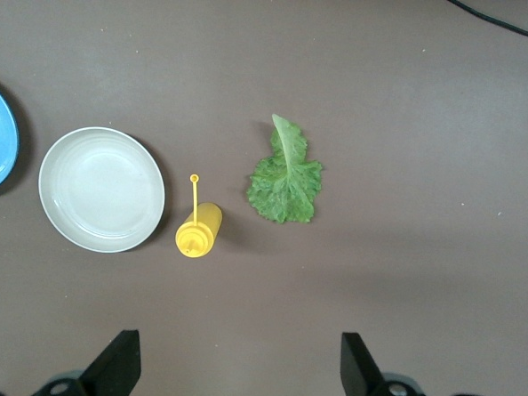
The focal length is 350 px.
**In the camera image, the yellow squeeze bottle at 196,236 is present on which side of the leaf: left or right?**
left

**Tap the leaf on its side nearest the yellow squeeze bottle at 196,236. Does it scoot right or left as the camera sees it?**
right

